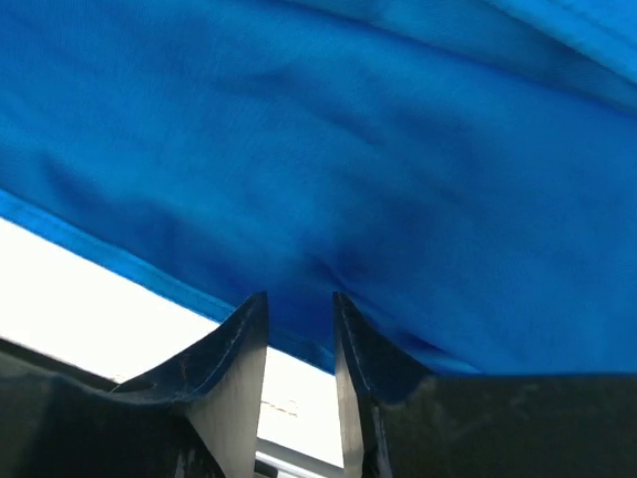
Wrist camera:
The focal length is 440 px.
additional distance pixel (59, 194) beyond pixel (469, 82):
4cm.
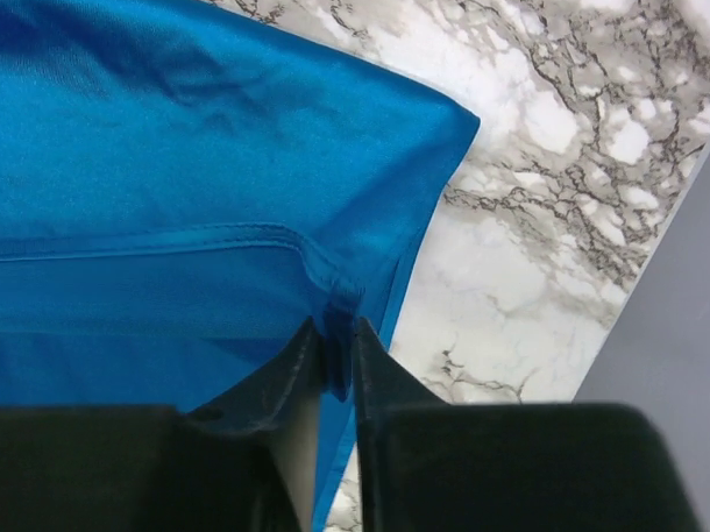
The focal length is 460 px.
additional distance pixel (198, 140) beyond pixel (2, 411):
17cm.
